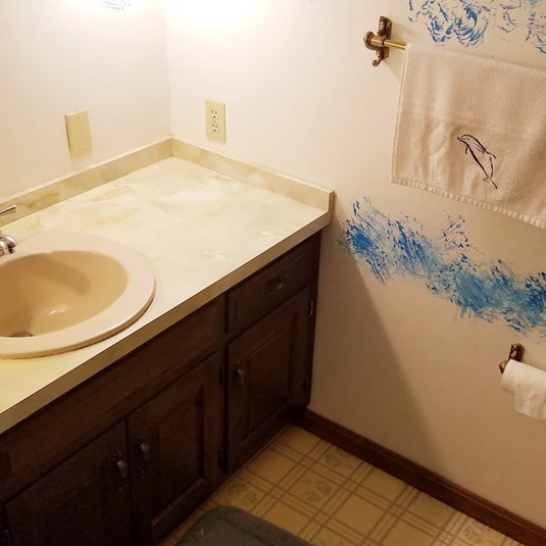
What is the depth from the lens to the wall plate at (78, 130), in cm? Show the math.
Edges: (75, 111), (81, 156)
Actual size across the view ≈ 11.7 cm
Size in pixels = √((81 - 75)² + (156 - 111)²) = 45 px
Focal length ≈ 780 px
Depth = focal length · actual size / size in pixels = 780 · 11.7 / 45 = 202.8 cm
